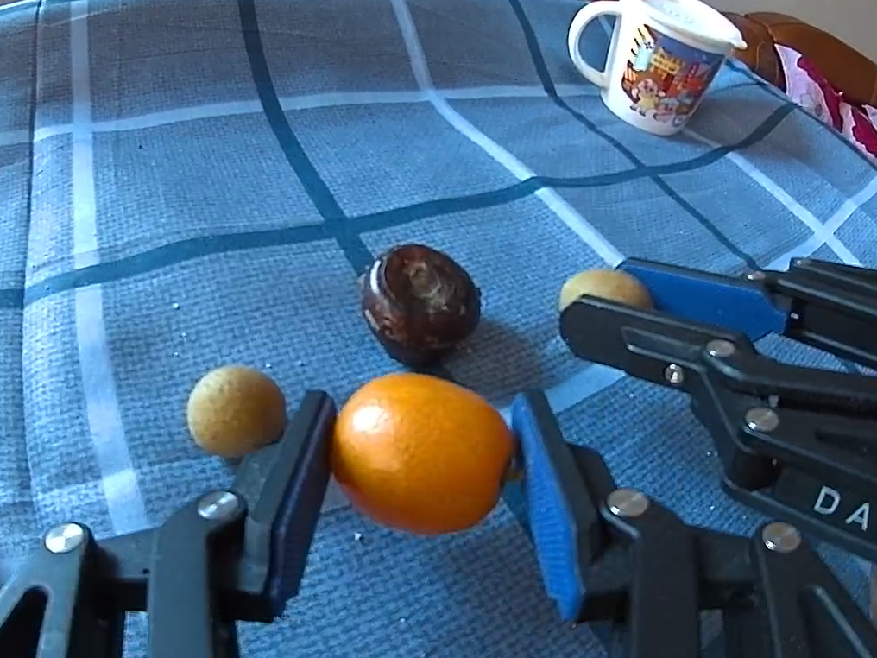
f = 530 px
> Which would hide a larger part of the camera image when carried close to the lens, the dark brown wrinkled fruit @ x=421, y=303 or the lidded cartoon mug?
the lidded cartoon mug
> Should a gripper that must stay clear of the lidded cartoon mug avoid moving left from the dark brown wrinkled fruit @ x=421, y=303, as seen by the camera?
no
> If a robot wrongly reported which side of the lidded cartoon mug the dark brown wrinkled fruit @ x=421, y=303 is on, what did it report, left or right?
right
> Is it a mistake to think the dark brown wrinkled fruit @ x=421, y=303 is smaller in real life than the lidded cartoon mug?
no
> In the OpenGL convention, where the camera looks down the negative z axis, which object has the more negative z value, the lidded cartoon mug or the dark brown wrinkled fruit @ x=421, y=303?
the lidded cartoon mug
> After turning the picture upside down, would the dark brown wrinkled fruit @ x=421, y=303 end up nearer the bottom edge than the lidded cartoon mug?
no
